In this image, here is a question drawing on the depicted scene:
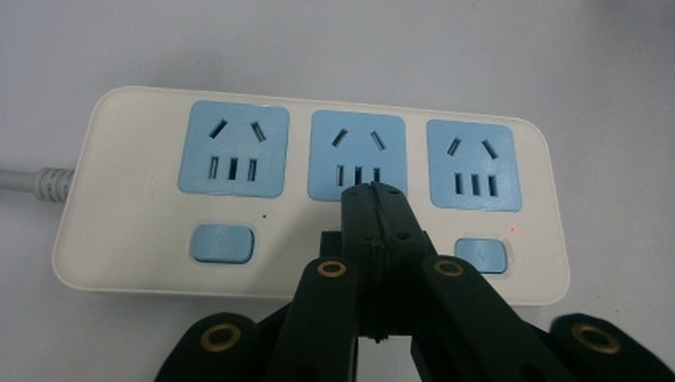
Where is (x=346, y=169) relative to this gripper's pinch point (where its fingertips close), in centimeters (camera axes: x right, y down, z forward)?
(-0.7, -1.5, 0.6)

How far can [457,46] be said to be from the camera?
0.18 metres

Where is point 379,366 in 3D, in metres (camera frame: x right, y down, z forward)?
(0.016, 0.065, 0.128)

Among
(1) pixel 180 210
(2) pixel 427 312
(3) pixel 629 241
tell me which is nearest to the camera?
(2) pixel 427 312

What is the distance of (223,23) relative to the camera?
17.2cm

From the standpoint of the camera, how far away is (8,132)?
0.473ft

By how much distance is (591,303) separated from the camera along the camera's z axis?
14.4 centimetres

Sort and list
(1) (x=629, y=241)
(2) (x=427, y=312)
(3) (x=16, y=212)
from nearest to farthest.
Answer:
(2) (x=427, y=312)
(3) (x=16, y=212)
(1) (x=629, y=241)

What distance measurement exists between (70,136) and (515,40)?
0.725ft

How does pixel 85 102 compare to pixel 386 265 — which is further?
pixel 85 102

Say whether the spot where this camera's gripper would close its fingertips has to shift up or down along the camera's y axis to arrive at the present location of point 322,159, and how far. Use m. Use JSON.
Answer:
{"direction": "up", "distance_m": 0.018}

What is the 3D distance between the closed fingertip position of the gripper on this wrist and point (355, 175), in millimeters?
16

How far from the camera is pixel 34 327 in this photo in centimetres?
12.2

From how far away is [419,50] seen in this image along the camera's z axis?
0.582 ft

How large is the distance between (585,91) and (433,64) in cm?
8.1

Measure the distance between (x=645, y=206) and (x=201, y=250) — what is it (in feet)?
0.64

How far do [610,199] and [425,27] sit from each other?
0.12m

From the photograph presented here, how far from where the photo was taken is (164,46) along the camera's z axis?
16.4 centimetres

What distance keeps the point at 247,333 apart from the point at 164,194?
73 millimetres

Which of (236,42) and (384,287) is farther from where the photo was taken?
(236,42)

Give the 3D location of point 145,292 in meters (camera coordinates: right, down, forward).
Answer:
(-0.058, 0.030, 0.103)

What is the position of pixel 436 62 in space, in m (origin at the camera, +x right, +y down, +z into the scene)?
(0.051, -0.066, 0.176)

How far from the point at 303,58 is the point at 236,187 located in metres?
0.09

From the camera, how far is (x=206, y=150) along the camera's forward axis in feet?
0.39

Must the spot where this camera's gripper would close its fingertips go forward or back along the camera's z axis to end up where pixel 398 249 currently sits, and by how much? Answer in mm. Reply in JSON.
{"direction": "back", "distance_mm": 38}

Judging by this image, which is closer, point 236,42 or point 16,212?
point 16,212

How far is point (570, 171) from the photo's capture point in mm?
163
